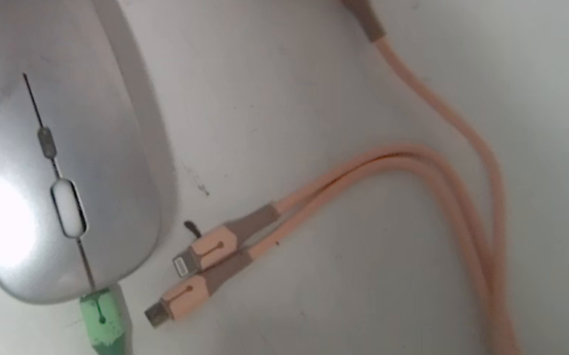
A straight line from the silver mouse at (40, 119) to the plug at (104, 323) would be 2.4 inches long.
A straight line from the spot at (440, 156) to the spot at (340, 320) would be 2.7 inches long.
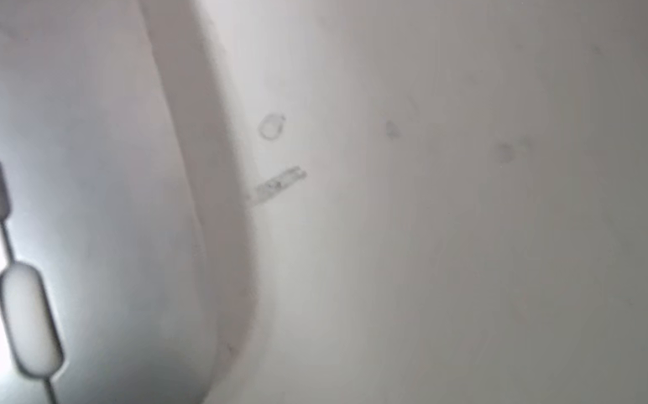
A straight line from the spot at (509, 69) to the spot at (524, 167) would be 0.7 inches long.
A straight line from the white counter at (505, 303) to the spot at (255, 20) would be 2.6 inches long.
